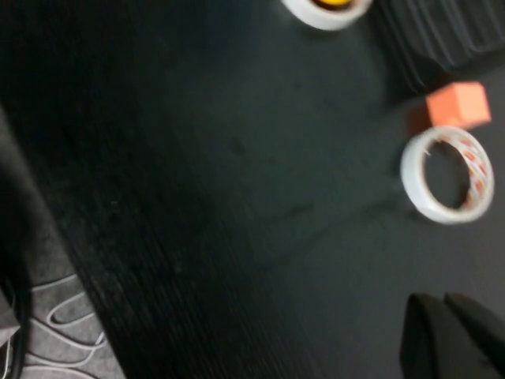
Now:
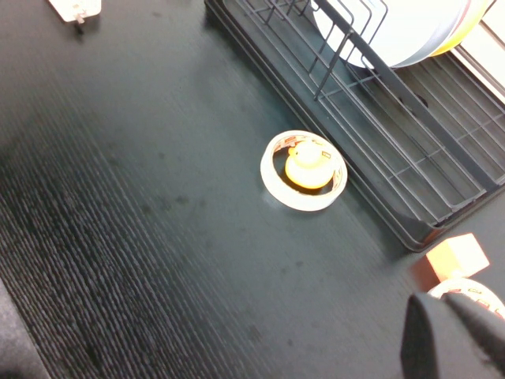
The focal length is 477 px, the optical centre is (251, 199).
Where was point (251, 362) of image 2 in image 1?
[230, 173]
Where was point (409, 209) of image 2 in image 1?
[425, 48]
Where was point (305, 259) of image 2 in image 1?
[304, 82]
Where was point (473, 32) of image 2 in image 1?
out of view
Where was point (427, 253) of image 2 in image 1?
[429, 100]
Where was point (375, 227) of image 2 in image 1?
[385, 62]
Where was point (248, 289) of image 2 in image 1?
[238, 101]
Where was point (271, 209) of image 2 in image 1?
[279, 20]
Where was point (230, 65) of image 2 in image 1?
out of view
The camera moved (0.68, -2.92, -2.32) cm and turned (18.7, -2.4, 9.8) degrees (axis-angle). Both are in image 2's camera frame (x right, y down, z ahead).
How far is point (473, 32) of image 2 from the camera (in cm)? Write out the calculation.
Match in image 1: out of view, so can't triangulate
Estimated depth ≈ 69.7 cm
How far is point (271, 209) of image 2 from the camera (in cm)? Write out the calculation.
Match in image 1: (279, 20)
Lens distortion: small
Corrected for the turn = (279, 20) rotated by (-18.7, 2.4, -9.8) degrees = (281, 179)
Shift in y = 179 - 209 = -30 px
Pixels from centre = 179 - 199 = -20 px
Depth = (focal length · move down - pixels from centre · move ahead) / shift = (477 · (-2.92) - (-20) · (-2.32)) / (-30) = (-1392.84 - 46.4) / (-30) = -1439.24 / (-30) = 48.0 cm
